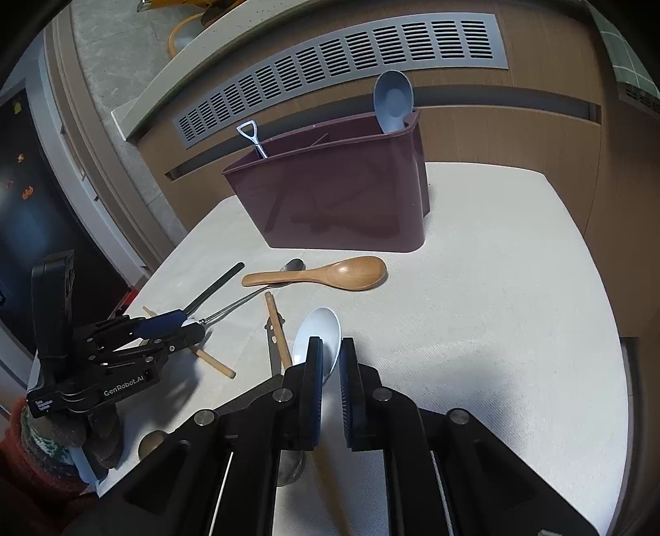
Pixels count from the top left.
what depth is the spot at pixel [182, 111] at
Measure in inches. In this image, the depth of the spot at pixel [182, 111] is roughly 14.4 inches.
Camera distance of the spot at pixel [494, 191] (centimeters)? The camera sees the spot at pixel [494, 191] at a depth of 23.1 centimeters.
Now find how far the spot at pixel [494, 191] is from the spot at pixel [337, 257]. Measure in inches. A string stretched from the spot at pixel [337, 257] to the spot at pixel [494, 191] would measure 7.8 inches.
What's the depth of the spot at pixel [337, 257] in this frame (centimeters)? Relative to the camera, the spot at pixel [337, 257] sits at a depth of 23.6 centimeters.
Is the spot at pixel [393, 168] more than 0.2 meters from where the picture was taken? nope
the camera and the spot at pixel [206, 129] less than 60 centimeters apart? yep
